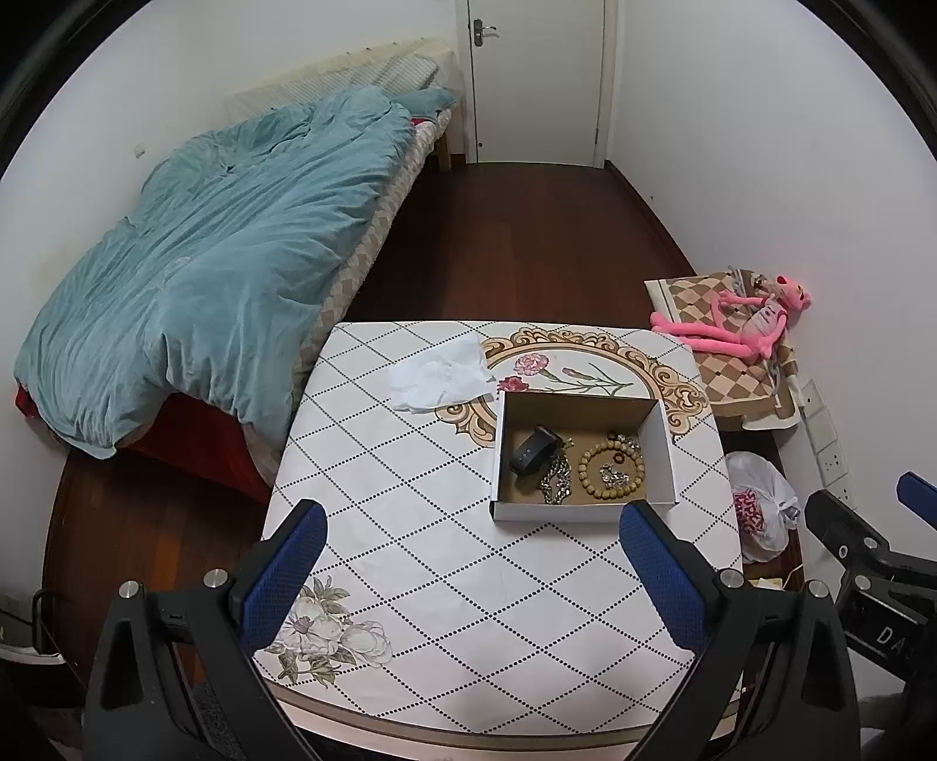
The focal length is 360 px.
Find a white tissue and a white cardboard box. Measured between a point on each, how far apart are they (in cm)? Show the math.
White tissue: at (447, 373), depth: about 45.8 cm
White cardboard box: at (580, 418), depth: about 39.0 cm
Difference across the image: about 16.2 cm
Depth difference = 45.8 - 39.0 = 6.8 cm
Straight-line distance = sqrt(difference across the image^2 + depth difference^2) = sqrt(16.2^2 + 6.8^2) = 17.6 cm
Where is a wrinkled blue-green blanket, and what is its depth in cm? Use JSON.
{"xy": [199, 297], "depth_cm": 36.8}
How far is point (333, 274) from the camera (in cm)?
57.8
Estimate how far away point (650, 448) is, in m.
0.358
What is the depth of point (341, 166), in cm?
67.1
